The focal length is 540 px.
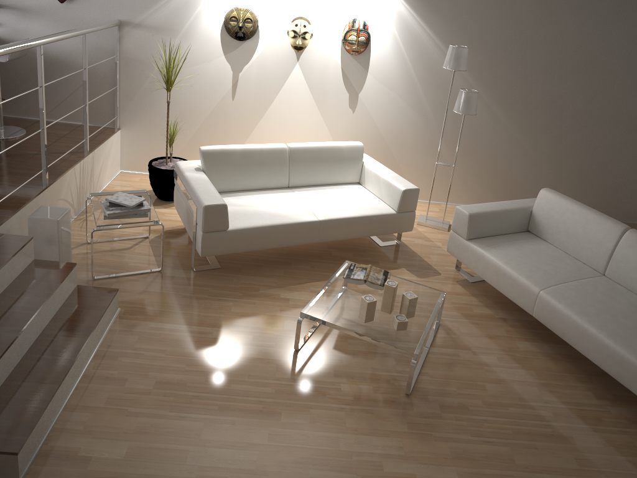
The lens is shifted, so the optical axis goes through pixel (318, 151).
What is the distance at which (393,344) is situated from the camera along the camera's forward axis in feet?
9.69

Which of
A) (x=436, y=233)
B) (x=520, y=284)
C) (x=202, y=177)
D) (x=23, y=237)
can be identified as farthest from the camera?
(x=436, y=233)

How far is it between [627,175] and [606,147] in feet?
1.34

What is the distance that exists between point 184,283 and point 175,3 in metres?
2.65

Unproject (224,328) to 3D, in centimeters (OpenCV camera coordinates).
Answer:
(-57, 107, 332)

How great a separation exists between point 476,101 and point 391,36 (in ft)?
3.41

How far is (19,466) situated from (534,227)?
140 inches

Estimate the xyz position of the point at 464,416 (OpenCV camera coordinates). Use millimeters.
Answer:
(766, 1384, 2848)

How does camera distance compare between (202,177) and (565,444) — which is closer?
(565,444)

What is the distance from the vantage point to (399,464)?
2515 mm

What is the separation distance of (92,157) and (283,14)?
2.13 m

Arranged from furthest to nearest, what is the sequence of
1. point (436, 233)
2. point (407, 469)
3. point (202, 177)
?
1. point (436, 233)
2. point (202, 177)
3. point (407, 469)

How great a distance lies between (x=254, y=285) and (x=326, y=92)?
219cm

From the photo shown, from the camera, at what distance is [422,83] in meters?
5.28

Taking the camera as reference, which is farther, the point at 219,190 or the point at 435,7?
the point at 435,7

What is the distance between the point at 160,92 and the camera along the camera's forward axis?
5.28 m

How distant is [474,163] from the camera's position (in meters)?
5.54

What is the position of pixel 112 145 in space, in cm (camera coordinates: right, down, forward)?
(-197, -6, 520)

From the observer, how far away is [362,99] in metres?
5.32

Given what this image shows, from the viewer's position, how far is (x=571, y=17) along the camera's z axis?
5.11 meters

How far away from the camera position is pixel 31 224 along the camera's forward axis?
3387 millimetres

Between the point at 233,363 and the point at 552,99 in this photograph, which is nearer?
the point at 233,363

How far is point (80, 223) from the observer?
14.3 feet
